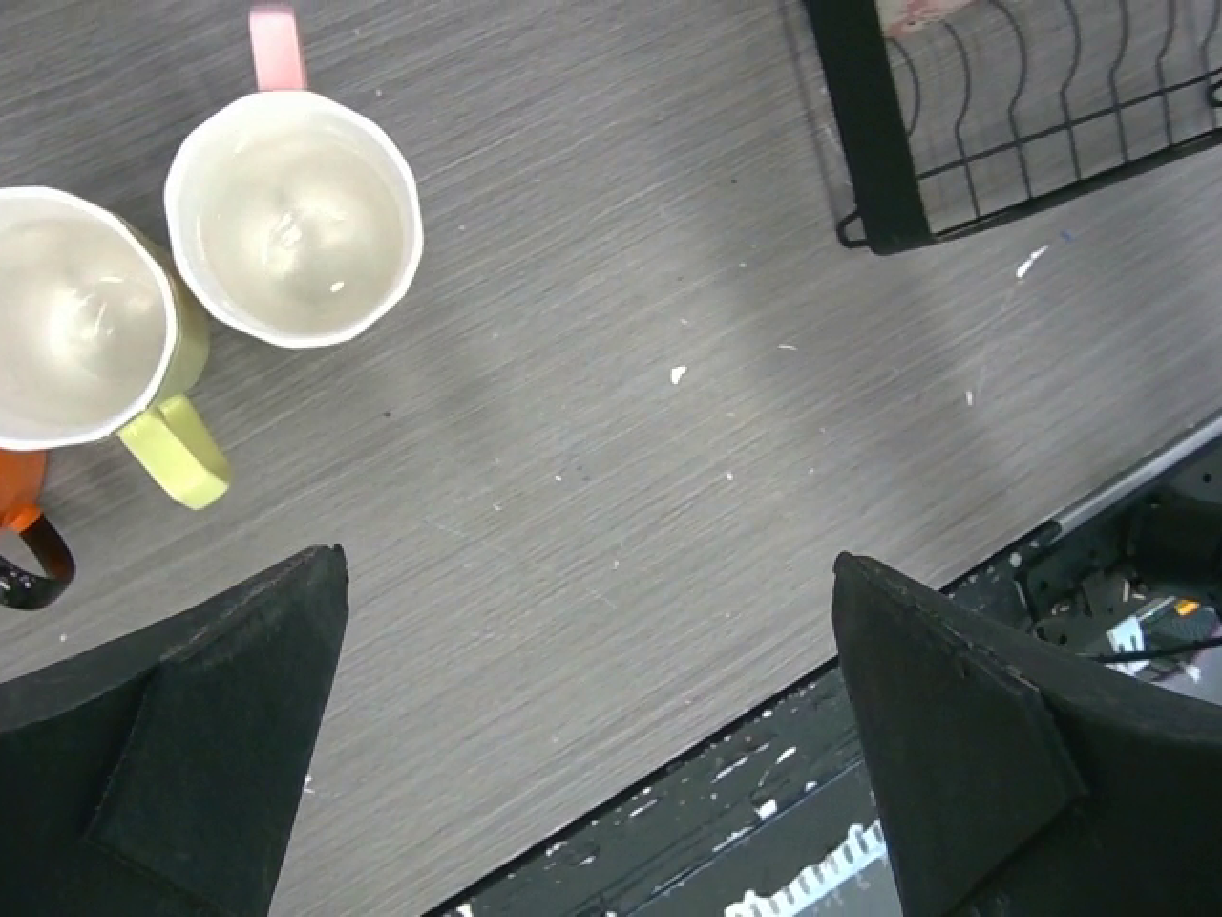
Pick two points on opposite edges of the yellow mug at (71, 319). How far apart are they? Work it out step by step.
Physical size: about 7.9 cm
Edge pixels: (31, 450), (105, 211)
Size in pixels = sqrt((105 - 31)^2 + (450 - 211)^2) = 250 px
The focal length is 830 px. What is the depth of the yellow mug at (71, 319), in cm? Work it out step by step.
Depth = focal length * physical size / size in pixels = 830 * 7.9 / 250 = 26.2 cm
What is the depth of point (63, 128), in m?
0.346
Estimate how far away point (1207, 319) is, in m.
0.530
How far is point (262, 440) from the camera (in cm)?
38.2
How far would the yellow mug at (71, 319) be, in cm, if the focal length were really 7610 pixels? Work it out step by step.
Depth = focal length * physical size / size in pixels = 7610 * 7.9 / 250 = 240.5 cm
